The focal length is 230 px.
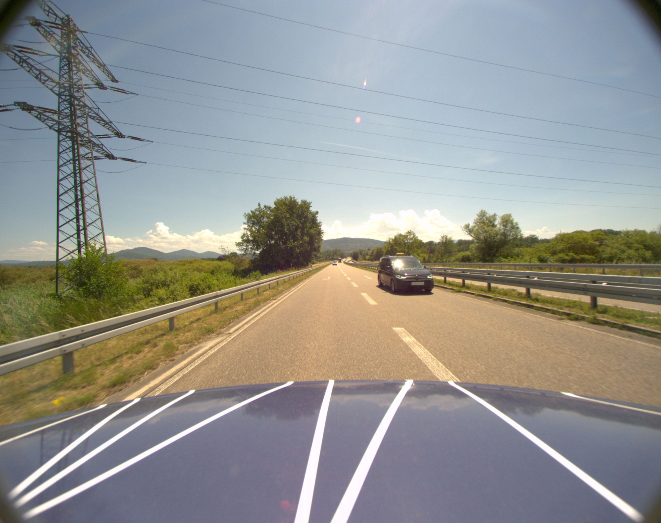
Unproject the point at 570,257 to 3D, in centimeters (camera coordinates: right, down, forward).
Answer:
(3171, -90, 3080)

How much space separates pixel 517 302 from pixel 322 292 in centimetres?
843

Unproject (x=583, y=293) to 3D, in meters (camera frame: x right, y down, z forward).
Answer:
(6.39, 0.74, 5.89)

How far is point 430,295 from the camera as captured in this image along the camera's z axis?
35.1 feet

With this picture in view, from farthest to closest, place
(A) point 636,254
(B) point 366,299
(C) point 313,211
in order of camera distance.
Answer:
(C) point 313,211 → (A) point 636,254 → (B) point 366,299

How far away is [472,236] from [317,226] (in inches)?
1341

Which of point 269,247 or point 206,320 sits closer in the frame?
point 206,320

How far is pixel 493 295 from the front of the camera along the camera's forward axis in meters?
9.52

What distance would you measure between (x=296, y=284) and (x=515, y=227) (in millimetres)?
42963

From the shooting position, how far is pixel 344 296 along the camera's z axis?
10.9m

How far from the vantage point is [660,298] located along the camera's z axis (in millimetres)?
5009

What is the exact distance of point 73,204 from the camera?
748 inches

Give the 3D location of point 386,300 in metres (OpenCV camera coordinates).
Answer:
(2.27, 1.50, 9.66)

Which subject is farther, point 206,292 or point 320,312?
point 206,292

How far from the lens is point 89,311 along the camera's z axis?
8171 mm

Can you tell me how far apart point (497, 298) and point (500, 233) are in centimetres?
4332

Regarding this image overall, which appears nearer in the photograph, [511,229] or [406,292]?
[406,292]

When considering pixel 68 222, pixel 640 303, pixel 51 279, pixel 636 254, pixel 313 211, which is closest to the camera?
pixel 640 303

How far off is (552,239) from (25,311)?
57619 mm

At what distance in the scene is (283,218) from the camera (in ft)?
160

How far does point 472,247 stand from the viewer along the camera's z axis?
47.3 metres

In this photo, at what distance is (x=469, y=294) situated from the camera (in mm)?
9863

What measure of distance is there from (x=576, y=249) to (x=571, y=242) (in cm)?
111
